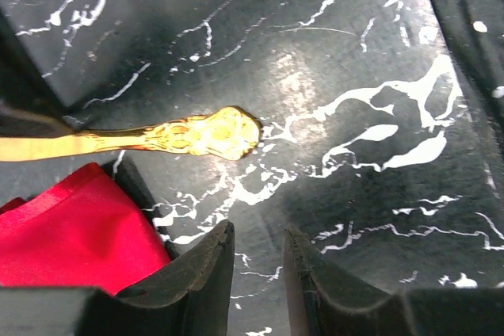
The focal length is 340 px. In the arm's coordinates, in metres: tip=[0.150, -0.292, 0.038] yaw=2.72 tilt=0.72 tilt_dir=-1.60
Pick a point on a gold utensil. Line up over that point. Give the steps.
Gold utensil: at (220, 133)
Going straight down, the gripper lands at: (274, 211)
Offset right in the picture ≈ -0.028 m
Offset up in the picture ≈ 0.039 m
Picture right, in the arm's axes = (cos(yaw), sin(yaw)) = (cos(2.72), sin(2.72)) = (-0.912, 0.409)
Picture up, in the arm's axes = (-sin(yaw), cos(yaw)) = (-0.409, -0.912)
Move = offset right × picture right + offset up × picture up = -0.028 × (-0.912, 0.409) + 0.039 × (-0.409, -0.912) = (0.010, -0.047) m
New position = tip + move = (0.150, -0.292) + (0.010, -0.047) = (0.160, -0.339) m
Length of the move = √(0.010² + (-0.047)²) = 0.048 m
Lined up to begin with (within 0.02 m)? 0.048 ≥ 0.02, so no
